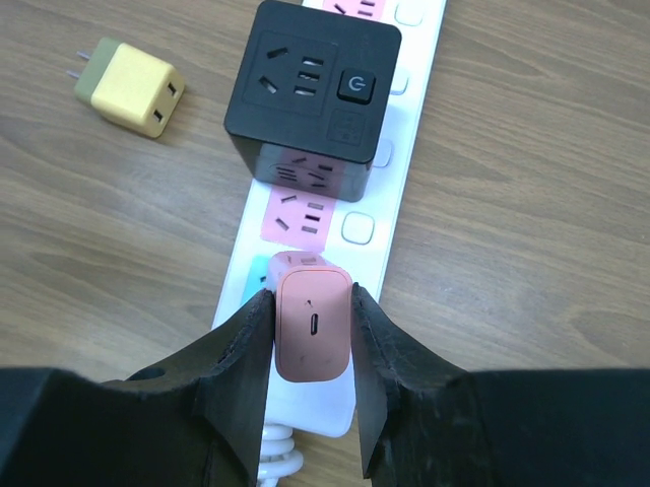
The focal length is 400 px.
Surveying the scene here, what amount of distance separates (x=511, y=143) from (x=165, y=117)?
8.14 inches

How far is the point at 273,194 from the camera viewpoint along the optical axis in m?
0.206

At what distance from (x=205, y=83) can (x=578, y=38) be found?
235 millimetres

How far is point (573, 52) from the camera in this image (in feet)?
0.812

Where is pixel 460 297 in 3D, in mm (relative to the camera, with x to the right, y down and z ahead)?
(76, 29, 228)

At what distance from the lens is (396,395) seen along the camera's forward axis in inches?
2.40

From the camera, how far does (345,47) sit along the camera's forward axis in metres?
0.154

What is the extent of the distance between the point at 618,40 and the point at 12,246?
1.280 ft

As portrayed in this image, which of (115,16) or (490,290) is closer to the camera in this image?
(490,290)

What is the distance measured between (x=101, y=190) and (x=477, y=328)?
0.235 meters

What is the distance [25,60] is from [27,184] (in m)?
0.081

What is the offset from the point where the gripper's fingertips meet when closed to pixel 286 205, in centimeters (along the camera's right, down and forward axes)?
(-1.5, -4.0, 5.6)

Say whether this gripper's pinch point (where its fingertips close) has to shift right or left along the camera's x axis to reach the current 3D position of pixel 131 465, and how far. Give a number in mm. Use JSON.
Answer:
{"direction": "left", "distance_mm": 20}

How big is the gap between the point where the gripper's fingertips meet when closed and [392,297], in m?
0.090

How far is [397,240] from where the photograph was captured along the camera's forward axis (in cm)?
23.3

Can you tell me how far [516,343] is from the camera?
0.736 ft

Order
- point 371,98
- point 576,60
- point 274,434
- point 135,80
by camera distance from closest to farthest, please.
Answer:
point 371,98, point 274,434, point 135,80, point 576,60

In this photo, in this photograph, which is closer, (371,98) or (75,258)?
(371,98)

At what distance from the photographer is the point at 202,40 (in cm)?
25.1

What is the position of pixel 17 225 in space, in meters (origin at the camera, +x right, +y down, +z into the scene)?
(-0.184, -0.012, 0.237)

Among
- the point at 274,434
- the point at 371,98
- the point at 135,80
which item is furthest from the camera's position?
the point at 135,80

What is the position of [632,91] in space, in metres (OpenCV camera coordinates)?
(0.187, -0.095, 0.244)

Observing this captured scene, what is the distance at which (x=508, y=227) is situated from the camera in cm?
23.3

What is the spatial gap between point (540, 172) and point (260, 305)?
7.71 inches

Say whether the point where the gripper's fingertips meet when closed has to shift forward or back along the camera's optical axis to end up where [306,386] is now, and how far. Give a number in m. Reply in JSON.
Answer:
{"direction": "forward", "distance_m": 0.044}

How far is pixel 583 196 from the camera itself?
0.235 m

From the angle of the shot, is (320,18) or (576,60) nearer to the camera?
(320,18)
